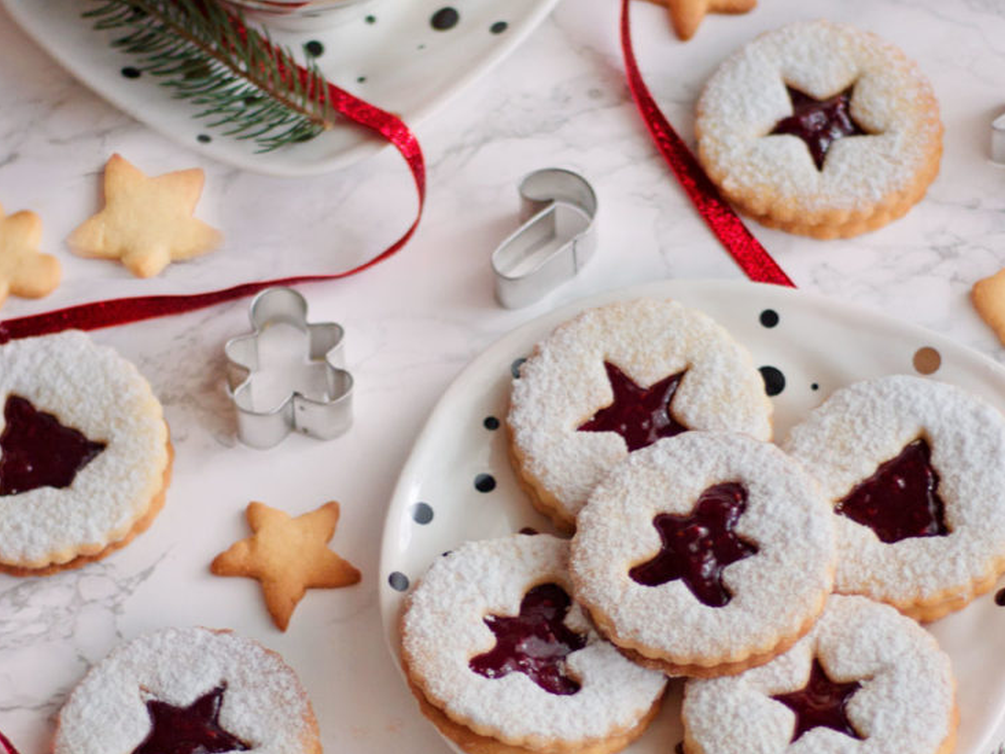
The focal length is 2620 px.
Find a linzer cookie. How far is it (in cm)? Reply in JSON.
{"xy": [827, 725], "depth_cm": 62.4}
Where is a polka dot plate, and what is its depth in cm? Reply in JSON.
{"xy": [796, 382], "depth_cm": 68.0}
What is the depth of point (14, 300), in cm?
70.0
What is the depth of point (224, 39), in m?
0.695
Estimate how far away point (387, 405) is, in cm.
68.8
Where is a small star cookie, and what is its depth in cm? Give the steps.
Position in the image: (146, 220)
Endpoints: (72, 234), (216, 230)
Apparent size = √((216 - 72)² + (234 - 230)²) = 144 px
True size ≈ 3.9 cm
Distance = focal length · true size / apparent size = 2620 · 3.9 / 144 = 71.0 cm
